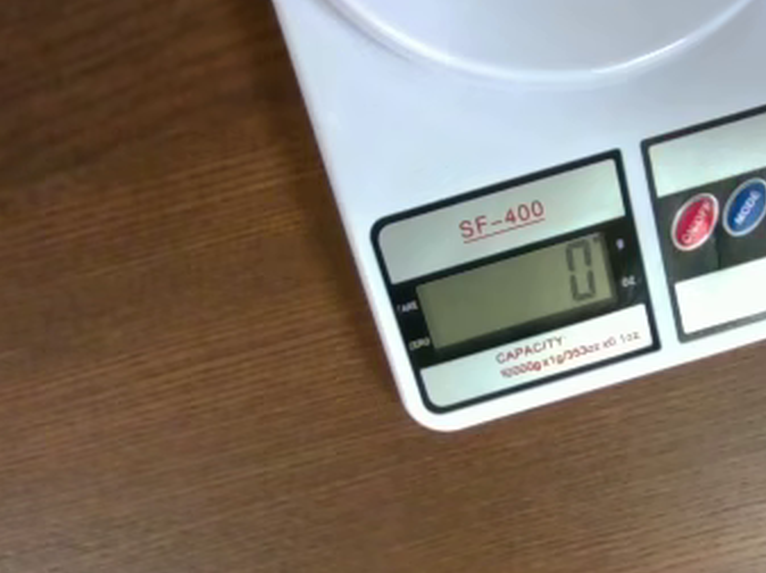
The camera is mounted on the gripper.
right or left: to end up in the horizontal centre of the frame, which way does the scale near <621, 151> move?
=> left
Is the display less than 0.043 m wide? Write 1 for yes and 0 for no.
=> 1
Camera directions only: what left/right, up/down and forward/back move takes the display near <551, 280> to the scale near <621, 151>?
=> 0.018 m to the right / 0.032 m up / 0.009 m back
